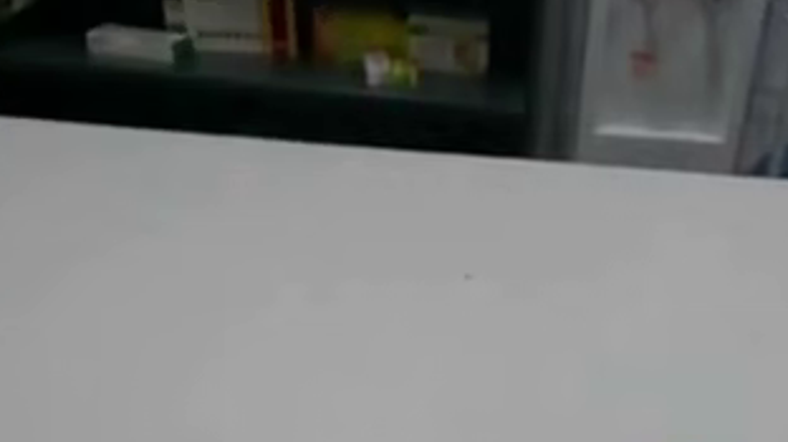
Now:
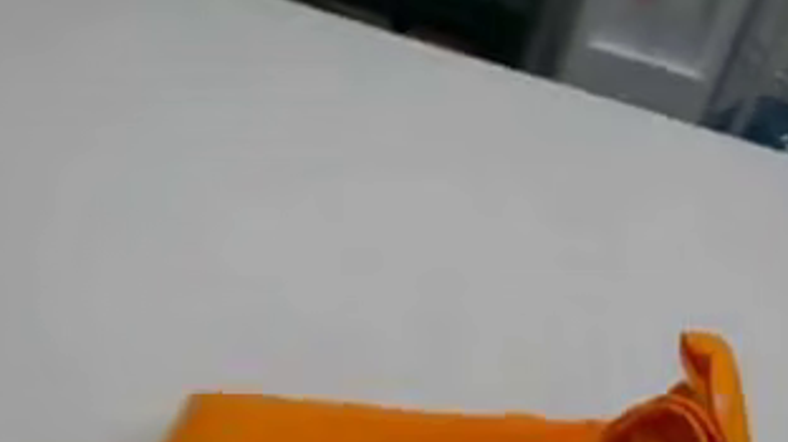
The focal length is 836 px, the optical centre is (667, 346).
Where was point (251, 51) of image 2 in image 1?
[154, 211]
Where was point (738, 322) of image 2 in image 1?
out of view
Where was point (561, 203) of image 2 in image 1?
[630, 328]
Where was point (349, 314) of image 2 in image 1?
out of view
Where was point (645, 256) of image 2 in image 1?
[773, 381]
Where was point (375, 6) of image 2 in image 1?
[368, 145]
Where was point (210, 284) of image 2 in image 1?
out of view
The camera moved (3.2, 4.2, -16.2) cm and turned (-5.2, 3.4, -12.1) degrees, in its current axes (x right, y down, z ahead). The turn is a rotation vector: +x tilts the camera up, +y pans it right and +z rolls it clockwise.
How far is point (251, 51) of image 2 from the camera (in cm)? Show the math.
Match in image 1: (154, 211)
Lens distortion: small
Corrected for the turn = (154, 211) rotated by (5.2, -3.4, 12.1) degrees = (120, 7)
Disparity in x = 120 - 251 = -131 px
Pixels from centre = 120 - 667 = -547 px
Depth = (focal length * move right - pixels from centre * move ahead) / disparity = (836 * 3.2 - (-547) * (-16.2)) / (-131) = (2675.2 - 8861.4) / (-131) = -6186.2 / (-131) = 47.2 cm
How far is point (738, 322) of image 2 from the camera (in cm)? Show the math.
Match in image 1: out of view, so can't triangulate
Estimated depth: about 45.3 cm
